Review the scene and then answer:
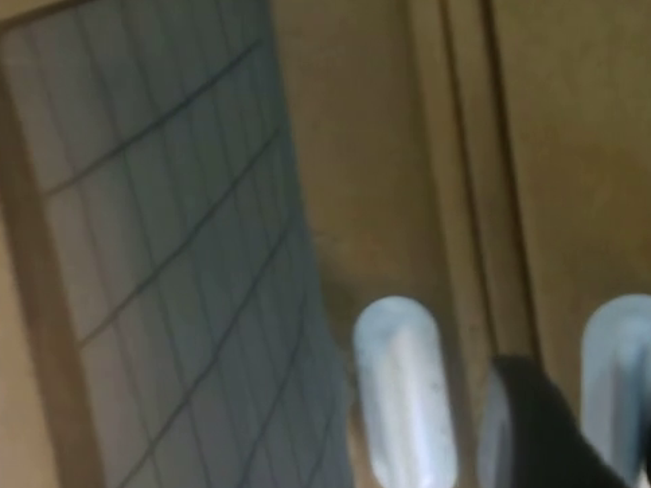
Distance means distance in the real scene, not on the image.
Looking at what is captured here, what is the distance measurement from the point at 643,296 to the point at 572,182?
0.02 m

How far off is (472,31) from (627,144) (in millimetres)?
30

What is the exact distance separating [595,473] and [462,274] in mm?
65

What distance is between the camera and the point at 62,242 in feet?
0.60

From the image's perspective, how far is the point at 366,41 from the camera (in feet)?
0.48

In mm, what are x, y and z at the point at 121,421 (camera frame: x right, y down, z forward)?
(-48, 42, 188)

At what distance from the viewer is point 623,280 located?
0.13 m

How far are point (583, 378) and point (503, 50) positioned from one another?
54 mm

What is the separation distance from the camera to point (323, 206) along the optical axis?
0.508 ft

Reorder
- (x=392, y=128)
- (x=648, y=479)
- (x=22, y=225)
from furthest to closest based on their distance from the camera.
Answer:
(x=22, y=225), (x=392, y=128), (x=648, y=479)

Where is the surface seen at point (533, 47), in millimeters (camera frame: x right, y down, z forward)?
(32, -30, 128)

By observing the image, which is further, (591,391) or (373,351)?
(373,351)

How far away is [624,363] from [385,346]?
43 mm

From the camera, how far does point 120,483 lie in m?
0.19

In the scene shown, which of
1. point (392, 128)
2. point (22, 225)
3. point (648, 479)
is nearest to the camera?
point (648, 479)

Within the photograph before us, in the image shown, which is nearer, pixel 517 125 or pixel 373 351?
pixel 517 125

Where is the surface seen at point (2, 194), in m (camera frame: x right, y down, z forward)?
(-0.073, -0.011, 0.181)

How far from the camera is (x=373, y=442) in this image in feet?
0.51

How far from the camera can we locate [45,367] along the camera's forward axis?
0.605 ft

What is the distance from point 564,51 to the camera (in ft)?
0.42

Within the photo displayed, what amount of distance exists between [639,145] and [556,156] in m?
0.01

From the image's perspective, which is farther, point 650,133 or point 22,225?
point 22,225

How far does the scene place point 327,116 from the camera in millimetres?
151
